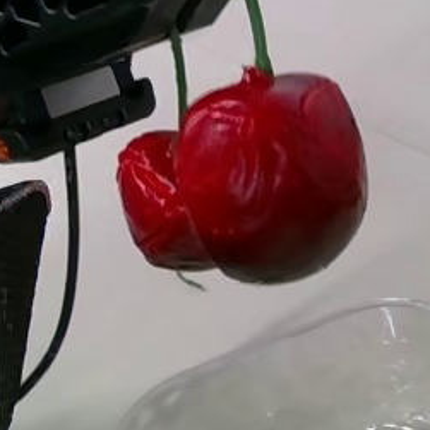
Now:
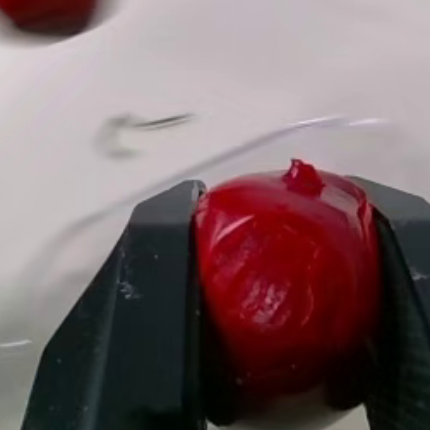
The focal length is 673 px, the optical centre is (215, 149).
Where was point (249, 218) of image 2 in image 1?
on the gripper
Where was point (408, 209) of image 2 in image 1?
on the gripper
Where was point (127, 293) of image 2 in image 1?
on the gripper
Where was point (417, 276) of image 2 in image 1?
on the gripper
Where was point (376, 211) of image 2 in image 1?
on the gripper
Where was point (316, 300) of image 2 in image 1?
on the gripper
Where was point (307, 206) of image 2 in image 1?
on the gripper
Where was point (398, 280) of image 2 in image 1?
on the gripper
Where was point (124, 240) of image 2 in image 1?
on the gripper
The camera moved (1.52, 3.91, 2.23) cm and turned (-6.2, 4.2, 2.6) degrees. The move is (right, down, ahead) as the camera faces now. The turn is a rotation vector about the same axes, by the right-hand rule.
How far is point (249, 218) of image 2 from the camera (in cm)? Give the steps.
Same point in image 1: it moves with the camera, so can't triangulate
Depth by eye: about 7.2 cm
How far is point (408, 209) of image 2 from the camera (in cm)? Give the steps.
Same point in image 1: it moves with the camera, so can't triangulate
Depth by eye: about 7.7 cm
